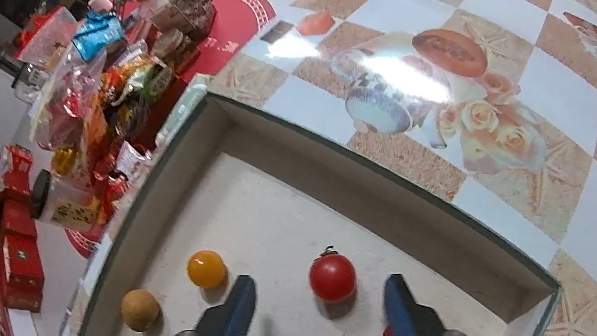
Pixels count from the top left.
Prompt: How broad is the red tomato seen at (331, 277)?
1) 0.5 centimeters
2) 2.2 centimeters
3) 1.0 centimeters
4) 0.2 centimeters
Response: 2) 2.2 centimeters

Prompt: Say the depth of the red tomato seen at (331, 277).
1) 22.4 centimeters
2) 12.1 centimeters
Response: 2) 12.1 centimeters

Prompt: Q: distance between the red tomato seen at (331, 277) and the checkered table seen at (538, 85)?
1) 8.2 centimeters
2) 1.8 centimeters
3) 17.4 centimeters
4) 3.9 centimeters
Response: 3) 17.4 centimeters

